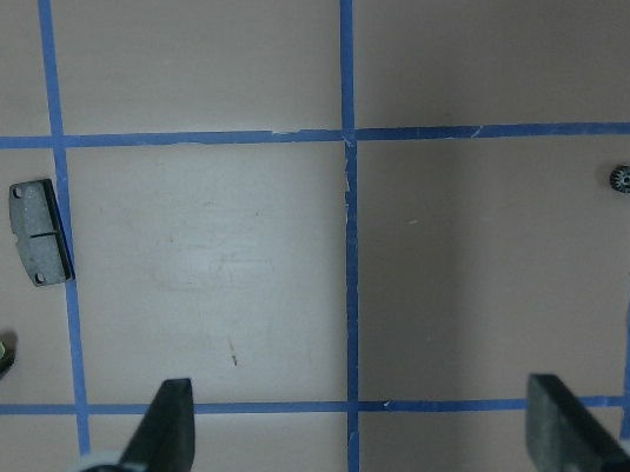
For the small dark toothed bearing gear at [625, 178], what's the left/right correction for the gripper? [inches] 9.4in right or so.
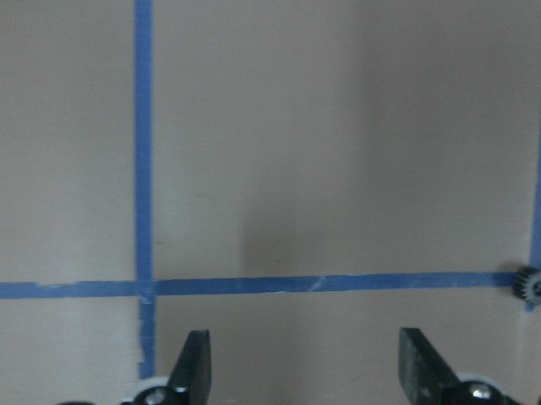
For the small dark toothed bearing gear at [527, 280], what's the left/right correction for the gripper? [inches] 5.8in right or so.
